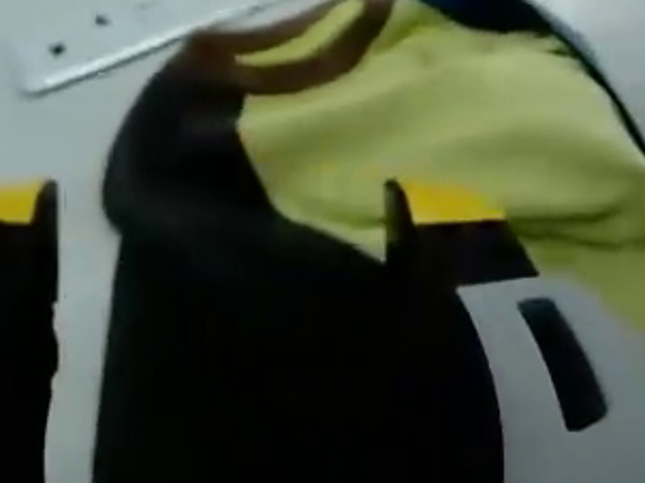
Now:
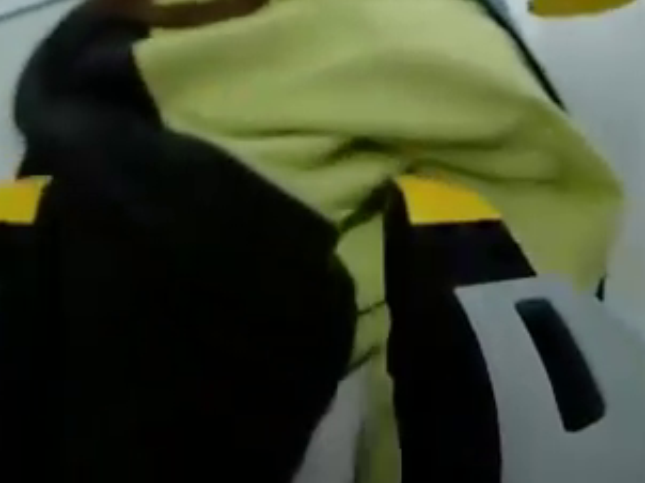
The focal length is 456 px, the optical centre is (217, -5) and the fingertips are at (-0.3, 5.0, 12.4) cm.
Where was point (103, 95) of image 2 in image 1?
[198, 177]
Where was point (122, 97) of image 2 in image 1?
[220, 179]
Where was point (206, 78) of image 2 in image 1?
[317, 154]
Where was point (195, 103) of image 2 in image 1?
[309, 186]
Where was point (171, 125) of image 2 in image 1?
[286, 213]
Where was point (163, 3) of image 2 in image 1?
[253, 63]
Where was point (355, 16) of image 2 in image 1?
[456, 72]
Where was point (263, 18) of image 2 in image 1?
[364, 78]
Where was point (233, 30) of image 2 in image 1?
[339, 97]
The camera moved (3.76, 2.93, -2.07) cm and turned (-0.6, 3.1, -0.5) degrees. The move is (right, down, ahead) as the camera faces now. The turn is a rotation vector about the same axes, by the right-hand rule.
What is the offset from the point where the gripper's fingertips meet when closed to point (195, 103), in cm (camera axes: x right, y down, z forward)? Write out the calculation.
Same point in image 1: (309, 186)
Lens distortion: too large to triangulate
Depth ≈ 20.0 cm
Right of the camera = (x - centre x) · depth / focal length = (195 - 217) · 20.0 / 456 = -1.0 cm
Down from the camera = (y - centre y) · depth / focal length = (103 - (-5)) · 20.0 / 456 = 4.7 cm
Offset = (right, down, depth) - fingertips = (-1.0, 4.7, 20.0) - (-0.3, 5.0, 12.4) = (-0.7, -0.3, 7.6) cm
Between the fingers? no
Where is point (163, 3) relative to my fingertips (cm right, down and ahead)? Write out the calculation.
Same point in image 1: (253, 63)
Lens distortion: small
Without the rotation = (253, 63) rotated by (0.6, -3.1, 0.5) degrees = (228, 58)
Shift in x = 228 - 163 = 65 px
Pixels from centre = 228 - 217 = 11 px
Depth = (focal length · move right - pixels from centre · move ahead) / shift = (456 · 3.76 - 11 · (-2.07)) / 65 = (1714.56 - (-22.77)) / 65 = 1737.33 / 65 = 26.7 cm
Right of the camera = (x - centre x) · depth / focal length = (163 - 217) · 26.7 / 456 = -3.2 cm
Down from the camera = (y - centre y) · depth / focal length = (3 - (-5)) · 26.7 / 456 = 0.5 cm
Offset = (right, down, depth) - fingertips = (-3.2, 0.5, 26.7) - (-0.3, 5.0, 12.4) = (-2.9, -4.5, 14.3) cm
Between the fingers? no
